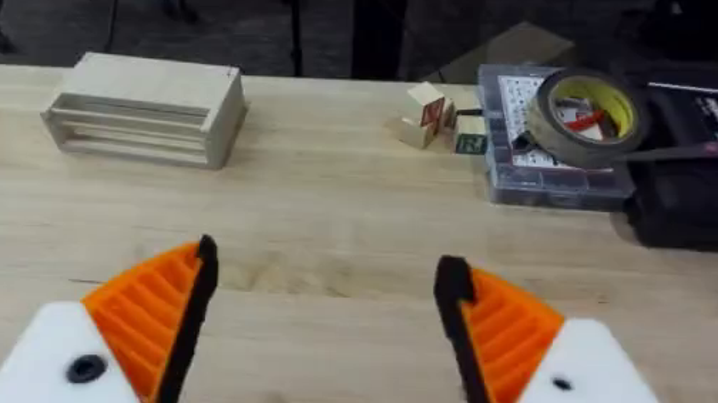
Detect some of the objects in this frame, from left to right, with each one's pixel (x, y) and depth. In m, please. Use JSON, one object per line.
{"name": "wooden box", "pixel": [178, 113], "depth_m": 0.545}
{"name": "small wooden block", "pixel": [413, 134], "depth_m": 0.564}
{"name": "small wooden block", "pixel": [425, 104], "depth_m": 0.529}
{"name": "small wooden block", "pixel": [449, 111], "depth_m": 0.573}
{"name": "small wooden block", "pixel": [470, 137], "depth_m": 0.550}
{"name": "clear plastic organizer box", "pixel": [533, 178], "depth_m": 0.500}
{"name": "yellow tape roll", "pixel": [630, 113], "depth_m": 0.506}

